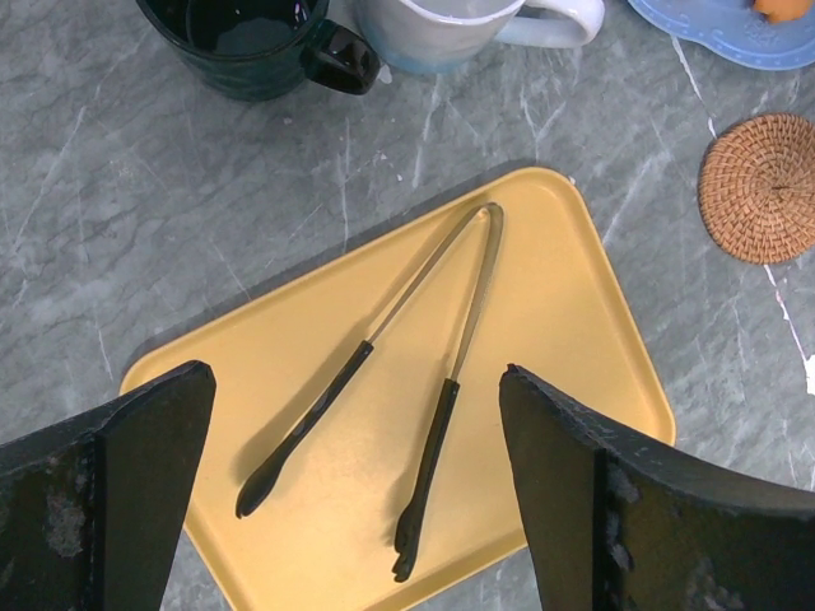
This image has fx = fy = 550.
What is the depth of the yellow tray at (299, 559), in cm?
36.1
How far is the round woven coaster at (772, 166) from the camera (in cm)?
35.9
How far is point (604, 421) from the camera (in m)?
0.101
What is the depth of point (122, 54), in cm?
31.3
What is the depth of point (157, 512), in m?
0.113
